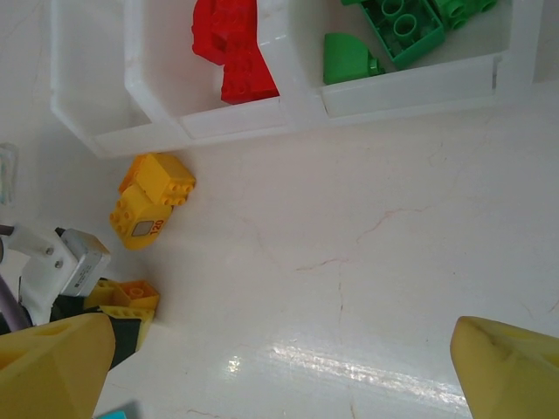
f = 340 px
- Give me the difference in range between the spot at 157,159 and the containers at 245,120, the first being farther. Answer in m.
- 0.063 m
- distance from camera to the spot at 296,293? Answer in m.
- 0.269 m
- Distance of the spot at 557,223 from camera < 0.3 m? Answer yes or no.
- yes
- Which would the camera see as farther away: the spot at 537,112 or the spot at 75,61?
- the spot at 75,61
- Taking depth into account, what's the distance between the spot at 510,363 and the spot at 157,159? Answer in m.
- 0.296 m
- Looking at this photo, what's the depth of the spot at 217,333? Answer in m.
- 0.311 m
- How far is the spot at 510,363 from where the picture was taken? Answer in m.
- 0.072 m
